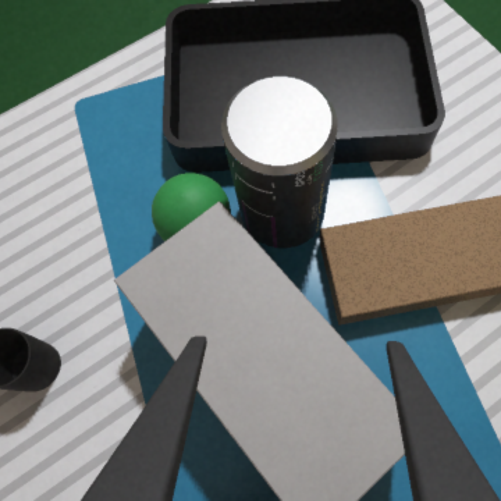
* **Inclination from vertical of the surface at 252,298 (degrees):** 90
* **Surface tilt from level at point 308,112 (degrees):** 0
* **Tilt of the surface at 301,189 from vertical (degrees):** 0
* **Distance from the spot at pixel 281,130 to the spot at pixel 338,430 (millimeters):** 164
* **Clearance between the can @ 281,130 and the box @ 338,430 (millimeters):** 15
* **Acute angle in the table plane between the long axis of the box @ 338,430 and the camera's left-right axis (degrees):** 51
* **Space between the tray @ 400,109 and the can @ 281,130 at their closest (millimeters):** 6
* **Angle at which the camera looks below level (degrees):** 69
